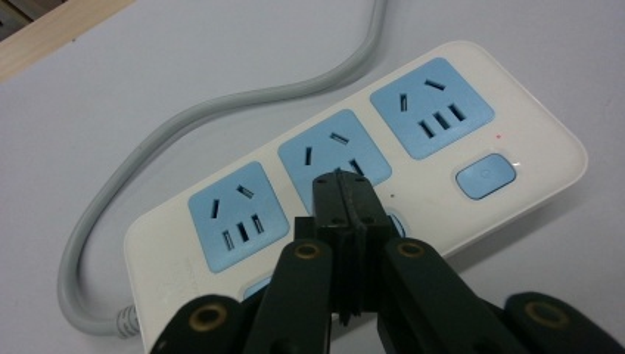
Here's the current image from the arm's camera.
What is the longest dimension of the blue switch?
I make the blue switch about 19 mm.
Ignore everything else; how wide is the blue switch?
Close to 11 mm.
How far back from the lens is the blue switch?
The depth is 108 mm.
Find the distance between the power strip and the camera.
It's 112 mm away.
